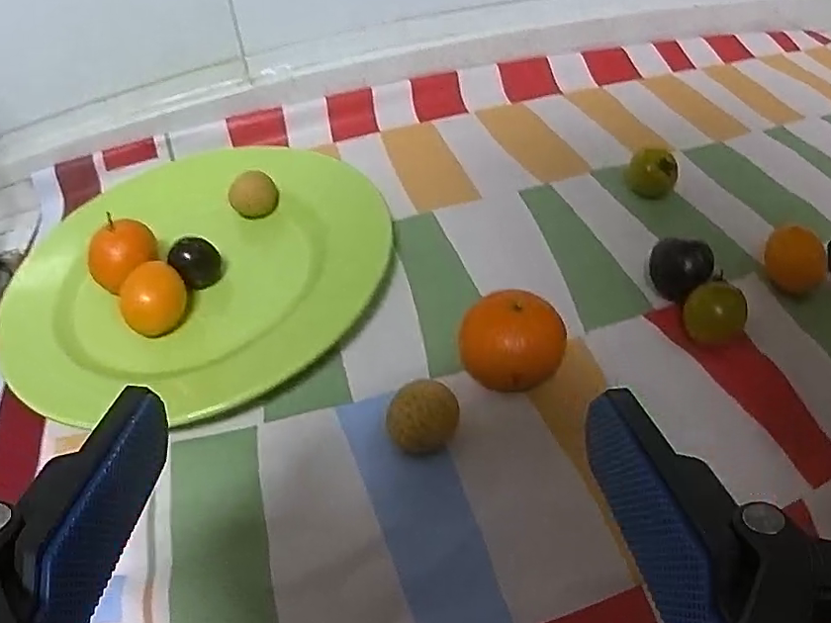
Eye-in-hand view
Q1. Can the hand, opened 2 inches, get around the pale yellow fruit at (423, 414)? (yes/no)
A1. Yes

Q2. Depth estimate for the dark round fruit at (682, 262), please.
A2. Around 9.5 inches

Q3. distance from camera to the orange at (154, 299)?
A3. Around 10.5 inches

Q4. Tell me which of the pale yellow fruit at (423, 414) and the lime-green plate is more distant from the lens.
A4. The lime-green plate

Q5. How much jaw opening does the orange at (154, 299) require?
A5. Around 1.3 inches

Q6. Could you work out the distance between the dark round fruit at (682, 262) and the lime-green plate at (303, 271)?
A6. Around 7.1 inches

Q7. If you stretched a string from the pale yellow fruit at (423, 414) straight to the orange at (154, 299), how long would it be?
A7. Around 5.4 inches

